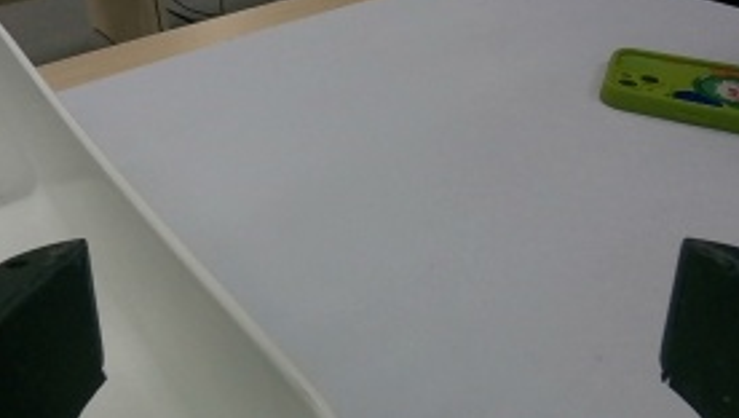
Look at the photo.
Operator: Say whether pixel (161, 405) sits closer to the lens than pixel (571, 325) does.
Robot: Yes.
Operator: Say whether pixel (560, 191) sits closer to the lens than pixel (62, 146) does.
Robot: No.
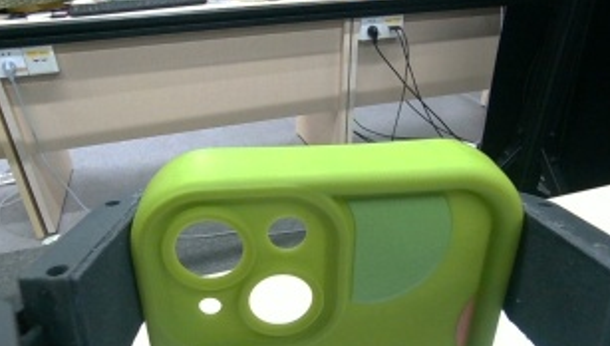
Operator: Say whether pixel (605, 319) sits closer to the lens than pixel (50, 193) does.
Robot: Yes.
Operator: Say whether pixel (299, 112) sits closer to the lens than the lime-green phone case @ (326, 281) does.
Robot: No.
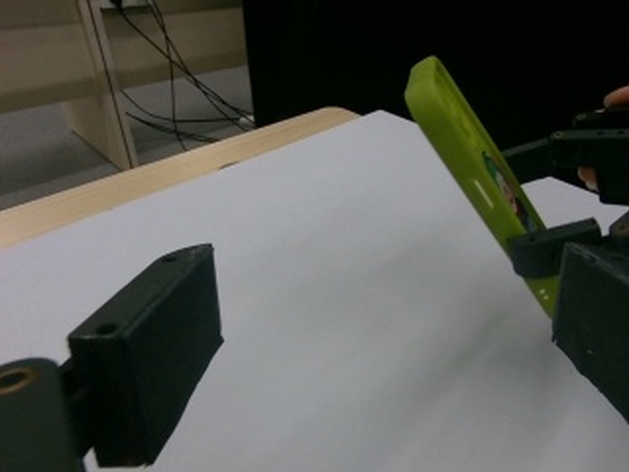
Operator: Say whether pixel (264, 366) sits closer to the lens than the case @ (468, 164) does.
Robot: No.
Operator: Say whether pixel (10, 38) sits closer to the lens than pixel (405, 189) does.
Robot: No.
